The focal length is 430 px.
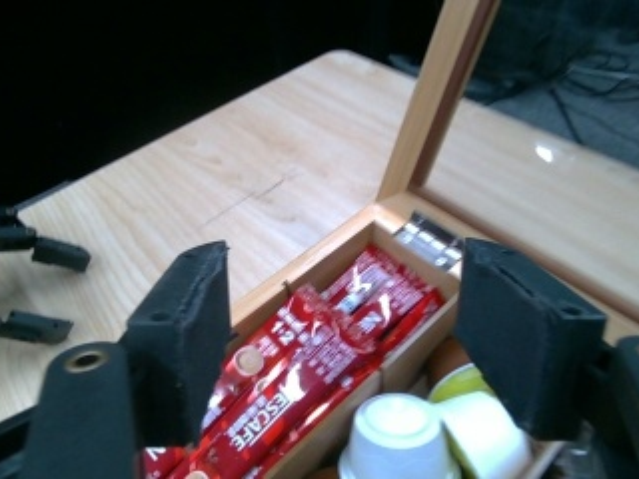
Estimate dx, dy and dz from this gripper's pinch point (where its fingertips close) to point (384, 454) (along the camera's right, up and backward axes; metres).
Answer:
(0.021, -0.080, -0.066)

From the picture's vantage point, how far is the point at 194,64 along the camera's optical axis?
1.216m

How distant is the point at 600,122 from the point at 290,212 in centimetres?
150.0

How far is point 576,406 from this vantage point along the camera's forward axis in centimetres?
7.5

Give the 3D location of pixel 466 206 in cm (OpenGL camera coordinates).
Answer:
(8.2, 1.8, -24.4)

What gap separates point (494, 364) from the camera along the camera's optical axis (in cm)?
8.9

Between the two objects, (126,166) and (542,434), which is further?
(126,166)

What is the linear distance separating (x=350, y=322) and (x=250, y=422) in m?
0.070

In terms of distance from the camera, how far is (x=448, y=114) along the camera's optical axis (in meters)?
0.237

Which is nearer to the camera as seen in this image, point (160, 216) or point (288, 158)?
point (160, 216)

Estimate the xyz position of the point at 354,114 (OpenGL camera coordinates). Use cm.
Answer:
(3.7, 13.4, -46.8)

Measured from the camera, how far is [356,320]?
0.245 meters

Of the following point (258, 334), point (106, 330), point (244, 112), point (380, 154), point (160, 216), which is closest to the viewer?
point (258, 334)

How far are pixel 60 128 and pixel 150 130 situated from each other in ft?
0.776

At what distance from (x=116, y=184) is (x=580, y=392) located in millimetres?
435

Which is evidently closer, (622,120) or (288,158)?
(288,158)

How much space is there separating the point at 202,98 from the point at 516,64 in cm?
108.8

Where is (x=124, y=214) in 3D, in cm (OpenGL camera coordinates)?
(-17.9, 2.3, -39.4)

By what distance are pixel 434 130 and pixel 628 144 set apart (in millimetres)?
1474

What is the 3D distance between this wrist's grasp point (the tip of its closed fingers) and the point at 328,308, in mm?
124

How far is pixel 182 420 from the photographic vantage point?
0.071 m

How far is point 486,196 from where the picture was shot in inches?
14.65

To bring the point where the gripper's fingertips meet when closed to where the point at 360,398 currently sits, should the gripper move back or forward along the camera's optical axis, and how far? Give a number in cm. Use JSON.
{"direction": "forward", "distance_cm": 8.7}

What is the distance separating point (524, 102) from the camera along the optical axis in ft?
5.183

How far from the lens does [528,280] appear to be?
3.24 inches

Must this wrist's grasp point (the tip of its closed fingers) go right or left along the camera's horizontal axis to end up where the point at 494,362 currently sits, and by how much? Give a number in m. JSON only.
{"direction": "right", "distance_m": 0.030}

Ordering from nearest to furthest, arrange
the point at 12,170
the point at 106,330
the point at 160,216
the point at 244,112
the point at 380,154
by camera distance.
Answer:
the point at 106,330 → the point at 160,216 → the point at 380,154 → the point at 244,112 → the point at 12,170
